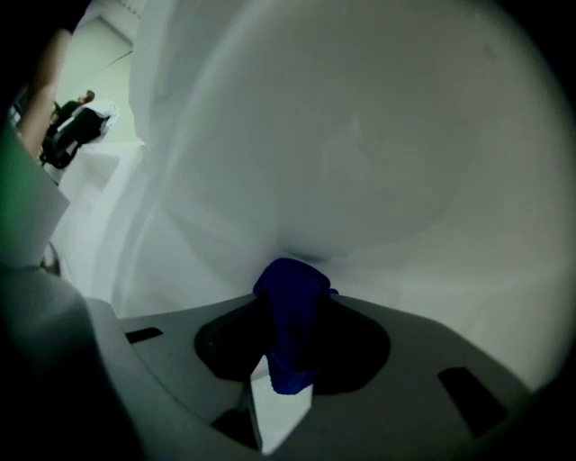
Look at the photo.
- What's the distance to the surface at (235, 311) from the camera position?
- Looking through the camera, the surface at (235, 311) is about 2.7 inches away.
